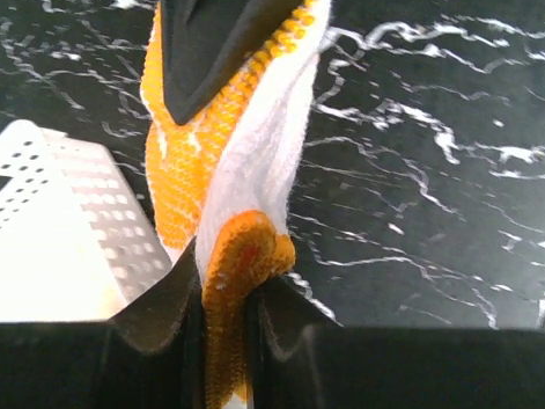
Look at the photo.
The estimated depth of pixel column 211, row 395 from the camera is 0.109 m.
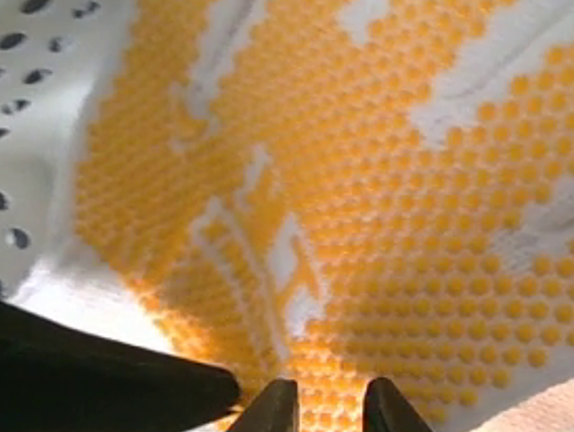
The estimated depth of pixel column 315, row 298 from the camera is 0.164 m.
